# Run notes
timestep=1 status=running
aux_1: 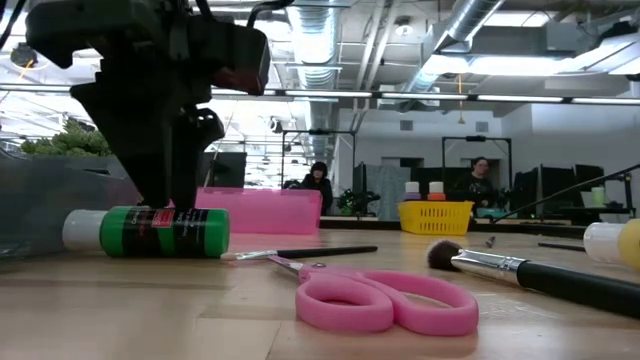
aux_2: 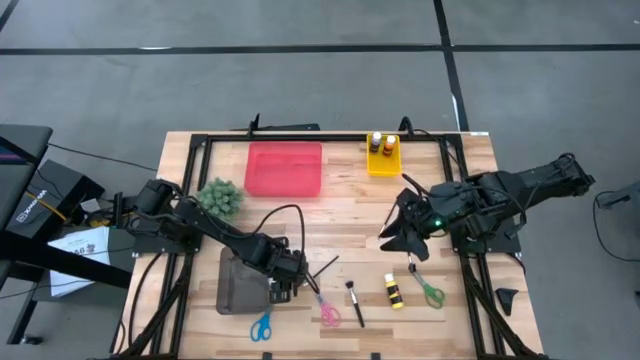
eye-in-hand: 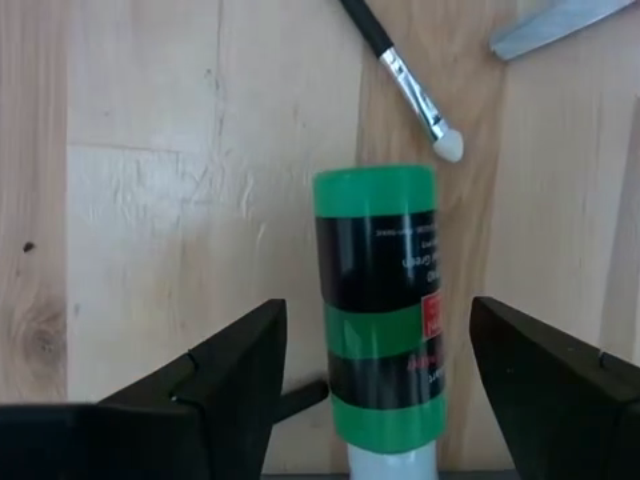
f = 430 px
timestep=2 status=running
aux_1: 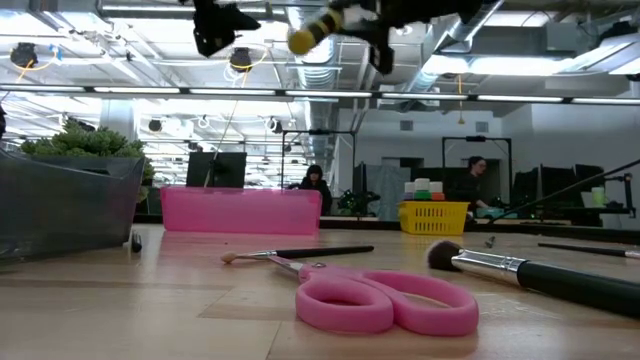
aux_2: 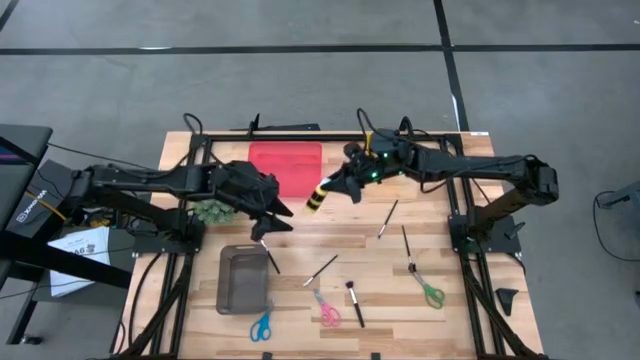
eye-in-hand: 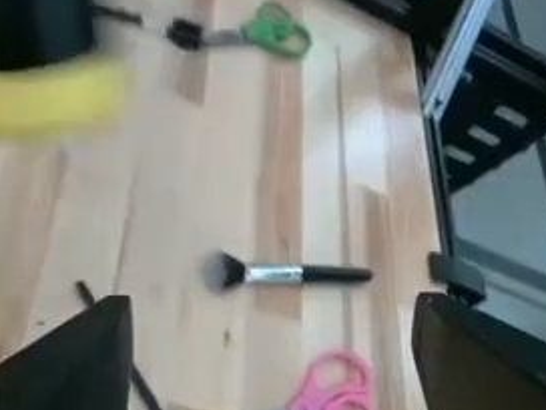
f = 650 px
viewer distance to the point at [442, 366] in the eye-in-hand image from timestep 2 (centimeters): 9.7
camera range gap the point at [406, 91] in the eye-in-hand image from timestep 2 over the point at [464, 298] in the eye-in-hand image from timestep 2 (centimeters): 10.4
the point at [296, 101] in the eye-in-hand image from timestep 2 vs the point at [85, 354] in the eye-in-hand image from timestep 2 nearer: point at [85, 354] in the eye-in-hand image from timestep 2
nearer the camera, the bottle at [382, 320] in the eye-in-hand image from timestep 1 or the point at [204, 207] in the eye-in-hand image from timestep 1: bottle at [382, 320] in the eye-in-hand image from timestep 1
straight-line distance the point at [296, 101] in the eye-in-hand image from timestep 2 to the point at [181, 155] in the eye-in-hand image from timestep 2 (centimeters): 13.9
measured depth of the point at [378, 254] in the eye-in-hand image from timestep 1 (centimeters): 10.6
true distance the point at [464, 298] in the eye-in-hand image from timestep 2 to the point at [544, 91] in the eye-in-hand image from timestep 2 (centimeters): 34.2
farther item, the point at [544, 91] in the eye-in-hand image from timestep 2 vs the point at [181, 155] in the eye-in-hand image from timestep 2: point at [544, 91] in the eye-in-hand image from timestep 2
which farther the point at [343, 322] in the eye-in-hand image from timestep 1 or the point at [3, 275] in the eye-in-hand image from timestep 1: point at [3, 275] in the eye-in-hand image from timestep 1
